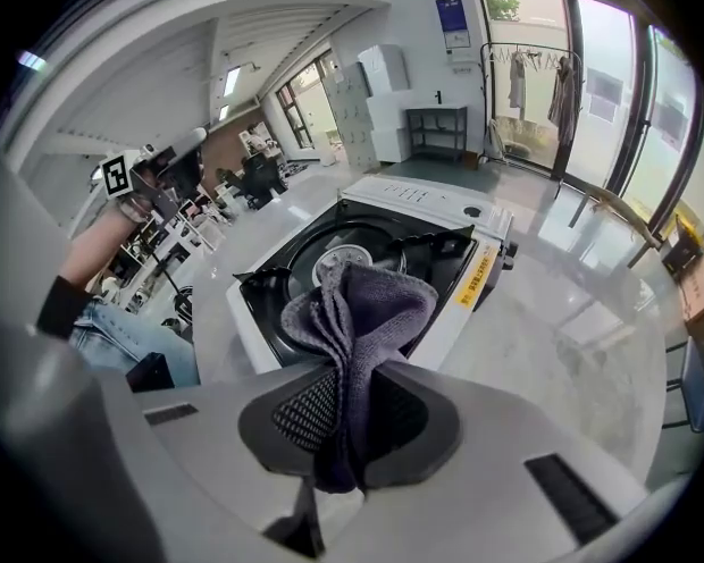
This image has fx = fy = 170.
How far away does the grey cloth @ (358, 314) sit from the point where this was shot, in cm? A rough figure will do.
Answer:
10 cm
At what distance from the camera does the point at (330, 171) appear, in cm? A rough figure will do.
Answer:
320 cm
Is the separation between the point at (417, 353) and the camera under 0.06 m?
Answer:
nope
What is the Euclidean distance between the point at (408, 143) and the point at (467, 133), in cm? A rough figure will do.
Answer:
80 cm
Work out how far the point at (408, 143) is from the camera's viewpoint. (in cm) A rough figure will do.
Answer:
192 cm
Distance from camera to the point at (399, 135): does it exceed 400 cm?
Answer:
nope
